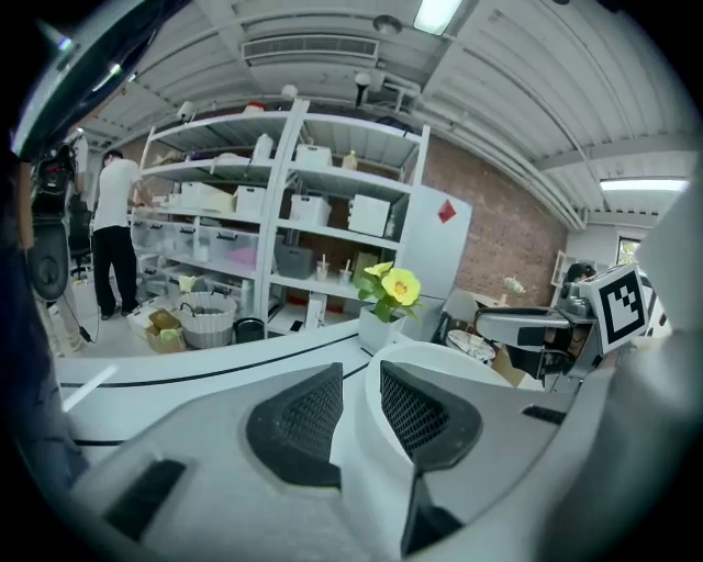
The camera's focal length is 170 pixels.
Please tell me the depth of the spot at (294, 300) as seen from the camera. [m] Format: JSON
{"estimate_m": 1.763}
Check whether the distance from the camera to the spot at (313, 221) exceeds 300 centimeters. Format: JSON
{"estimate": false}
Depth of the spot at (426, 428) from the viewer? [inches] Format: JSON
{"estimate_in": 2.4}
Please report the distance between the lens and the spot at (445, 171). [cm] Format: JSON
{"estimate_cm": 163.7}
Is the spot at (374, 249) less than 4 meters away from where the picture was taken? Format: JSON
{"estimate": true}
